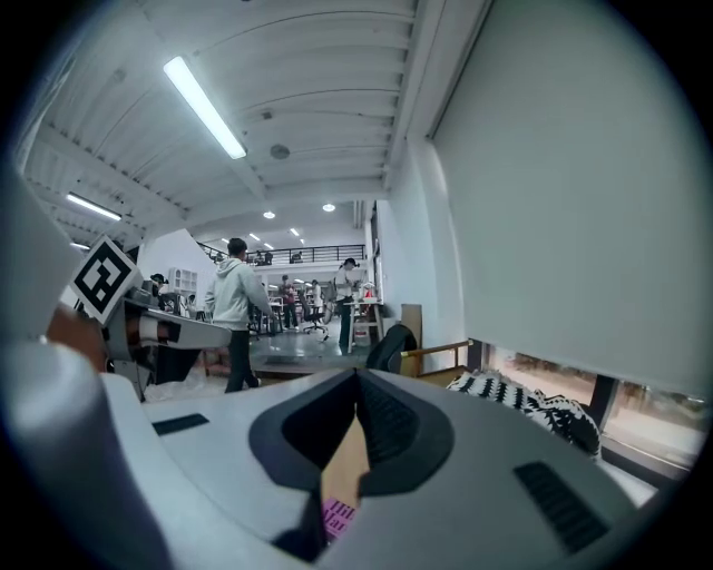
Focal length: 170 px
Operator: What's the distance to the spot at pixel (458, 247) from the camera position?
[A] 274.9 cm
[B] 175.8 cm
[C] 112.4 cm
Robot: [C]
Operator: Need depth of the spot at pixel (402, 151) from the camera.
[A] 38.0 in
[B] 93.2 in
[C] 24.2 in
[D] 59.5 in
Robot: [D]
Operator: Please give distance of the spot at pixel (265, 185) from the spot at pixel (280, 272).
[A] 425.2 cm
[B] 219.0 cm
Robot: [B]
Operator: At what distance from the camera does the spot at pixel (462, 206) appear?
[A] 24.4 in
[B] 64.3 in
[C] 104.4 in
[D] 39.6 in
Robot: [D]
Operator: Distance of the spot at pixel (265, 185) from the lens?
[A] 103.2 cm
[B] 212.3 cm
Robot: [B]
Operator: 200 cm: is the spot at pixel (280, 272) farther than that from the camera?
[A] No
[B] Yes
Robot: [B]
